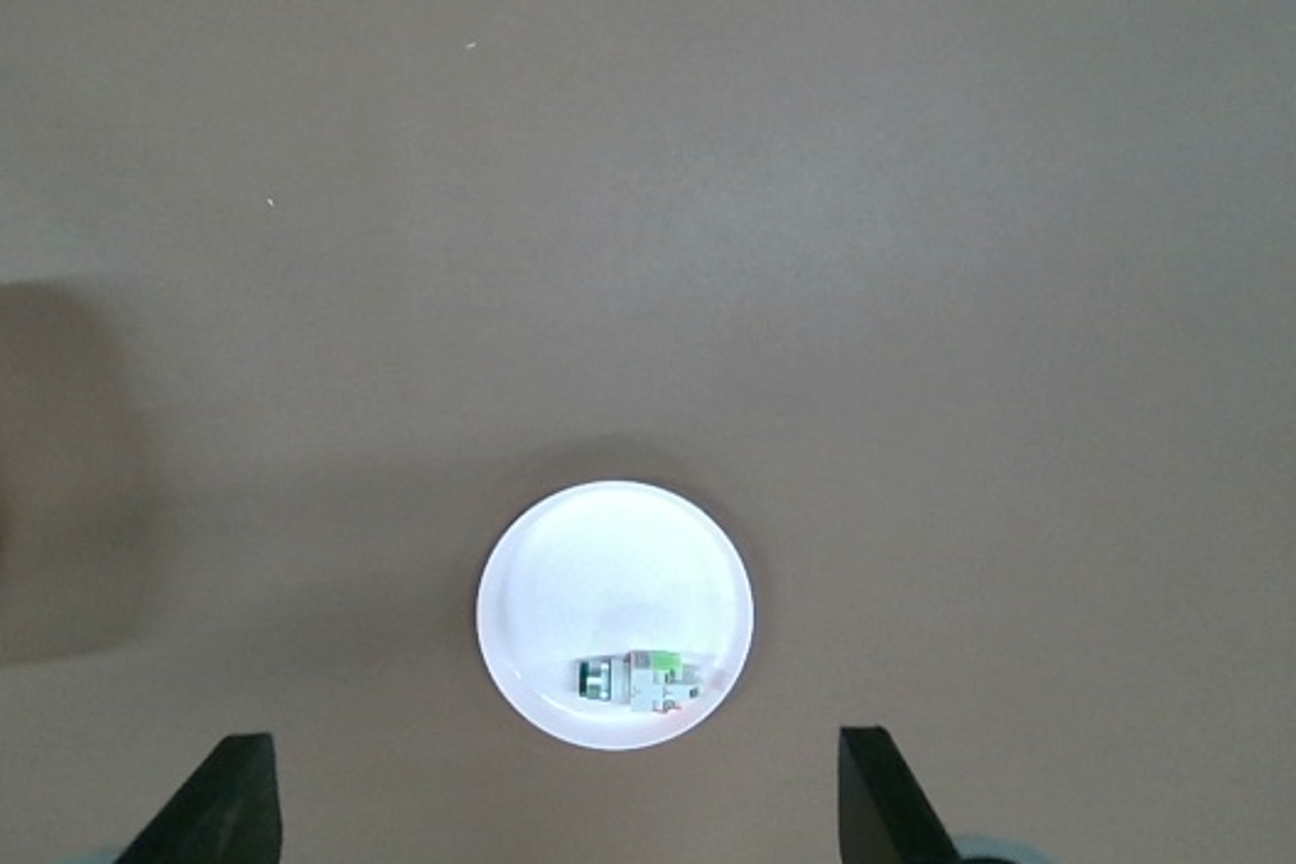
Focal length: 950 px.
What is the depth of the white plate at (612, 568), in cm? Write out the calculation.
Real span ≈ 18.5 cm
Opposite edges: (477, 616), (752, 616)
Span in the image = 752 - 477 = 275 px
Distance = focal length × real span / span in the image = 950 × 18.5 / 275 = 63.9 cm
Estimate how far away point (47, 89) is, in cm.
62.2
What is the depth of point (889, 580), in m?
0.649
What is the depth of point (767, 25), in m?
0.618
